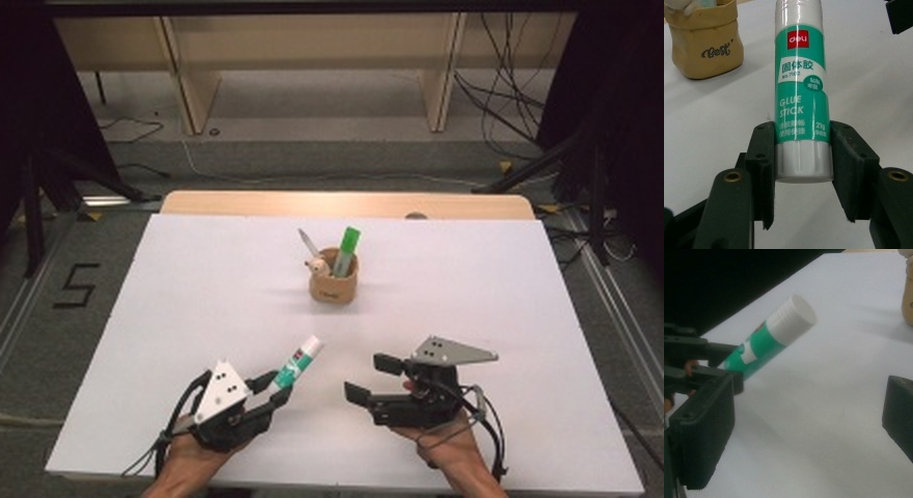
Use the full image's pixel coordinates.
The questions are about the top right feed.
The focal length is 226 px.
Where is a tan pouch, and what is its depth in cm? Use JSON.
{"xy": [705, 44], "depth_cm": 24.0}
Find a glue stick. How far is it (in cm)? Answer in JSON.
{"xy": [802, 88], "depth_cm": 8.8}
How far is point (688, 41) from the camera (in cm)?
23.5
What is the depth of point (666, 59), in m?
0.305
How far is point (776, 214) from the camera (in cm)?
15.4
